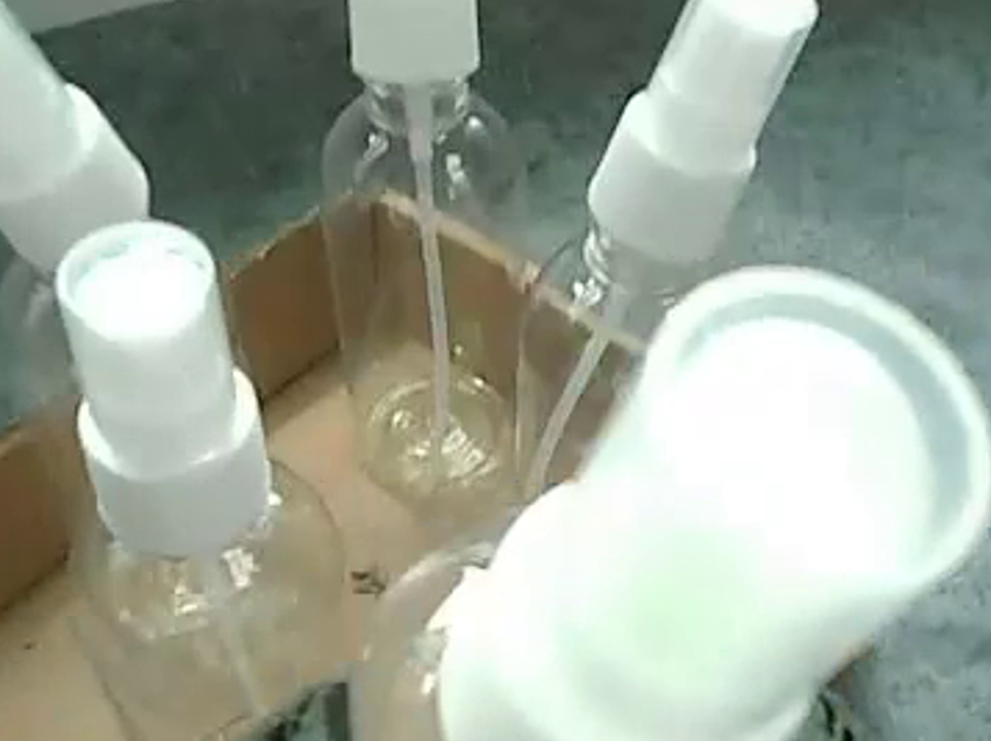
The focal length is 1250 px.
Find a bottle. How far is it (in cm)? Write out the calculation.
Position in the image: (667, 184)
Edges: (589, 199), (712, 264)
Span in the image = √((712 - 589)² + (264 - 199)²) = 139 px
Actual span ≈ 2.3 cm
Distance = focal length × actual span / span in the image = 1250 × 2.3 / 139 = 20.7 cm
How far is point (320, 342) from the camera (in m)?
0.316
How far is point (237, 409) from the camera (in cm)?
15.9
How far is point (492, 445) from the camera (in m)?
0.305
